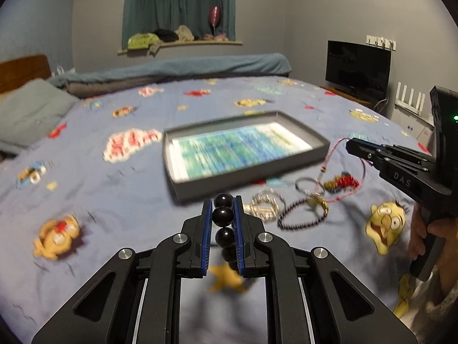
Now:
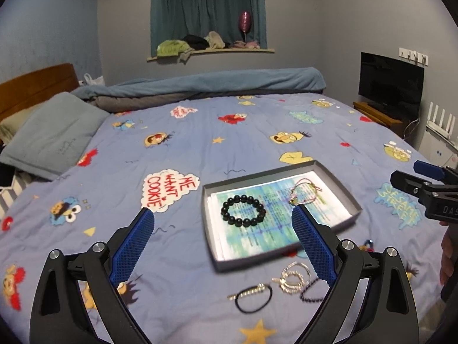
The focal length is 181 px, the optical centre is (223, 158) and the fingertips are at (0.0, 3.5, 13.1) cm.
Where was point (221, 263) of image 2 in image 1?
[179, 187]
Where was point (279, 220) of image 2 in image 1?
[243, 156]
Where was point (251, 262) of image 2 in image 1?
[214, 190]
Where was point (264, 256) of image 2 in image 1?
[227, 179]
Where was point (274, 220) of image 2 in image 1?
[237, 156]
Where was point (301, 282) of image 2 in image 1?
[275, 208]
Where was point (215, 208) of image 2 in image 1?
[176, 149]
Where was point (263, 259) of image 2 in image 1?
[227, 186]
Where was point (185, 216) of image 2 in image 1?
[146, 160]
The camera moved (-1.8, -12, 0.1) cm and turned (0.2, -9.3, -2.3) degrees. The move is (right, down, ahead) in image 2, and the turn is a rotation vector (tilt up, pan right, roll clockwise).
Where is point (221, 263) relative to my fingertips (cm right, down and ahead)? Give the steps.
Match in image 1: (179, 187)
Lens distortion: too large to triangulate
Depth by eye: about 23.9 cm
Right of the camera: about -0.3 cm
Down from the camera: about 15.7 cm
Offset = (right, down, depth) - fingertips = (-0.3, 15.7, 23.9) - (0.0, 3.5, 13.1) = (-0.3, 12.2, 10.8) cm
Between the fingers? no
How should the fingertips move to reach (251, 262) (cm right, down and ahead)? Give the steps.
Match in image 1: (214, 190)
Lens distortion: too large to triangulate
Depth by eye: about 25.0 cm
Right of the camera: about 4.4 cm
Down from the camera: about 16.2 cm
Offset = (right, down, depth) - fingertips = (4.4, 16.2, 25.0) - (0.0, 3.5, 13.1) = (4.4, 12.7, 11.9) cm
Between the fingers? no
